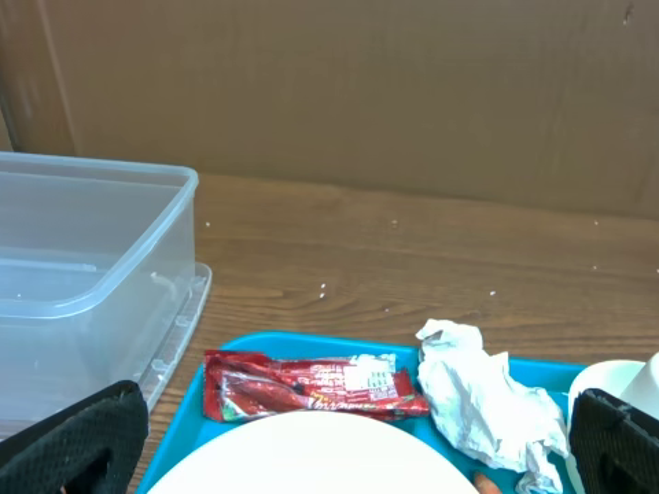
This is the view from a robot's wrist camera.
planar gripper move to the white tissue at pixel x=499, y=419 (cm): 8 right; 12 down
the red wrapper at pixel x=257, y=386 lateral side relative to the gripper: left
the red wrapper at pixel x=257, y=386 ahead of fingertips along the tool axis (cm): 14
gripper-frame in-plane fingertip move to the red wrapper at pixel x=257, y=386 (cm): 7 left; 13 down
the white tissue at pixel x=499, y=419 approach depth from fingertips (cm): 11
